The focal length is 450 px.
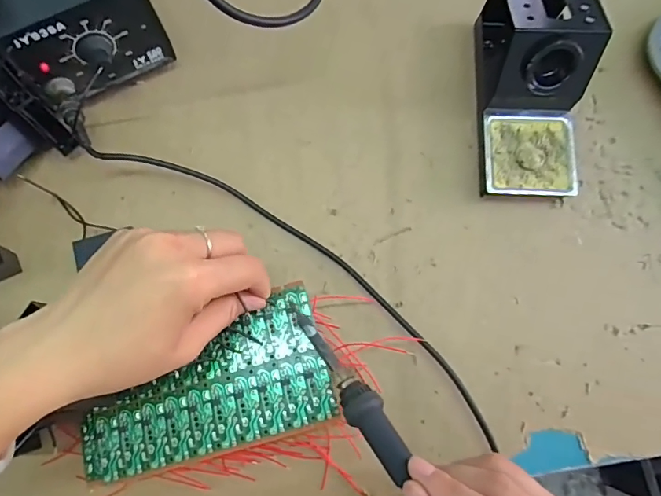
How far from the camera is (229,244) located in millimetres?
254

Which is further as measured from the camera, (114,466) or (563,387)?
(563,387)

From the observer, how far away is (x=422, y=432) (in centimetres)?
33.7

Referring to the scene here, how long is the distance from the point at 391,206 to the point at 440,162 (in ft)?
0.190

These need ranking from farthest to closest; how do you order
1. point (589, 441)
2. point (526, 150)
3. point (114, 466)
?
point (526, 150), point (589, 441), point (114, 466)

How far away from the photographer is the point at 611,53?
1.363 feet

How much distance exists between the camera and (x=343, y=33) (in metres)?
0.424

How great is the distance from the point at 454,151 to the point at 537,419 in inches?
8.73

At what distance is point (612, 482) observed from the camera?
3.237 feet

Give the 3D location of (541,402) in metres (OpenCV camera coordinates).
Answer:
(0.158, 0.116, 0.349)

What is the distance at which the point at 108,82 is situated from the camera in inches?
14.80

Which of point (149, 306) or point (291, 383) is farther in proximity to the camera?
point (291, 383)

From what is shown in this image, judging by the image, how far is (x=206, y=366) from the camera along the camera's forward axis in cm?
29.7

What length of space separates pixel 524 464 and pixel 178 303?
281mm

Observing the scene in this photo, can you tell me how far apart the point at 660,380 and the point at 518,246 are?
14.1 cm

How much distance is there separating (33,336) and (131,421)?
0.106m

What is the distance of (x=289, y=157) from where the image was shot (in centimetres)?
38.7

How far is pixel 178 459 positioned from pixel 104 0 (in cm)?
31.9

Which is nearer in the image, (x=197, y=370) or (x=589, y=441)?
(x=197, y=370)

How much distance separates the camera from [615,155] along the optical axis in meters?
0.402

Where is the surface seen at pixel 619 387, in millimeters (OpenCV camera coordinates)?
(215, 104, 351)

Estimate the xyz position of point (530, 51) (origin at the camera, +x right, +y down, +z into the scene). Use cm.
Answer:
(14.5, -14.3, 35.0)

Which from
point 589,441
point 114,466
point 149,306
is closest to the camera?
point 149,306
